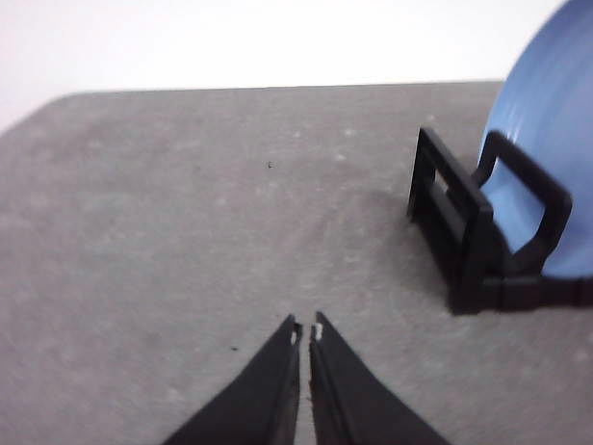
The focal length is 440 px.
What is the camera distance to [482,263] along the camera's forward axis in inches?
10.10

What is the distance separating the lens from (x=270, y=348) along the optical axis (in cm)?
10.1

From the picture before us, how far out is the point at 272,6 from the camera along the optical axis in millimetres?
633

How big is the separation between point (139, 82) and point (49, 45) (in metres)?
0.135

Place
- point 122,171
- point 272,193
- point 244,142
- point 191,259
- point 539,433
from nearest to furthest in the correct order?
point 539,433, point 191,259, point 272,193, point 122,171, point 244,142

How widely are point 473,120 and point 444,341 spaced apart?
0.377m

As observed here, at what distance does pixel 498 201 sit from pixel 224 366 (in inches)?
9.20

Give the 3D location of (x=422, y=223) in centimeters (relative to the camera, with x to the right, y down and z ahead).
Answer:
(10.3, 0.1, 35.5)

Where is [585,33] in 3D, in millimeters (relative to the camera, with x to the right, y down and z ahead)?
(206, -135, 308)

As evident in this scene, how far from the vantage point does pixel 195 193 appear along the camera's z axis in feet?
1.367

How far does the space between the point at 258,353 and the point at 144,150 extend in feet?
1.465

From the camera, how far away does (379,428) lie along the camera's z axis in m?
0.072

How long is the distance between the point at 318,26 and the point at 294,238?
0.424m

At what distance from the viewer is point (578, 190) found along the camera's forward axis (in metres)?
0.295

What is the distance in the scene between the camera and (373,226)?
0.362m

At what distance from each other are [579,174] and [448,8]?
1.427ft

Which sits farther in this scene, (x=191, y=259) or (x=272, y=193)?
(x=272, y=193)

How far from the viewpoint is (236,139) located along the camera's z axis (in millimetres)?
522

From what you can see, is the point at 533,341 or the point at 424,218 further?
the point at 424,218

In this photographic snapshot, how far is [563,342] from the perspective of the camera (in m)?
0.256

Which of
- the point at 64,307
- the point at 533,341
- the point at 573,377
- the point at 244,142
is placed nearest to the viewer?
the point at 573,377

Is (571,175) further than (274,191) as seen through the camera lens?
No

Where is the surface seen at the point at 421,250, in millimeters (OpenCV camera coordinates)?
(96, 22, 333)
